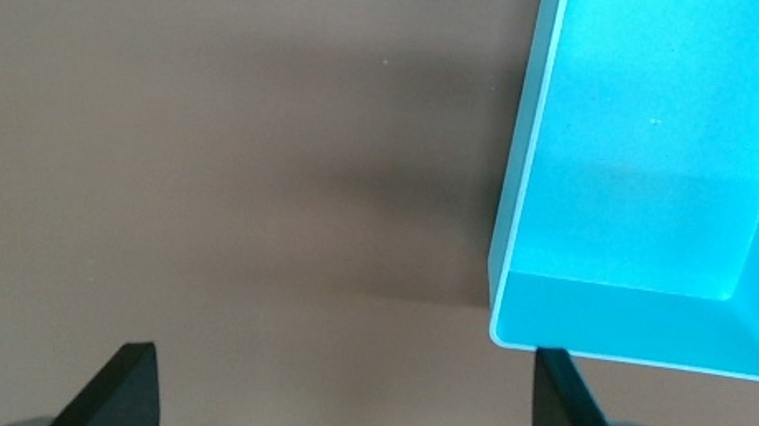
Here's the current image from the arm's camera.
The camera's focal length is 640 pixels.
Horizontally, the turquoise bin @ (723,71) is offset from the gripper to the right.
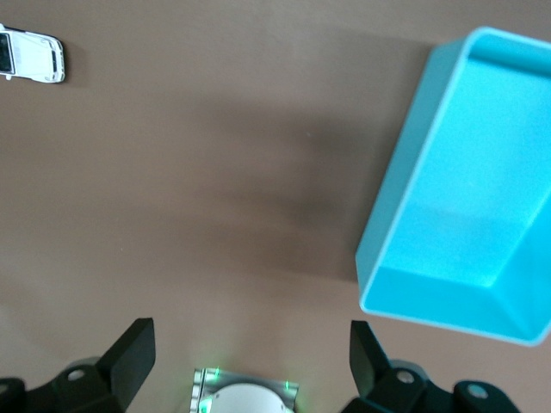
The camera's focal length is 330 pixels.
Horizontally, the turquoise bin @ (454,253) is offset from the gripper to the right.
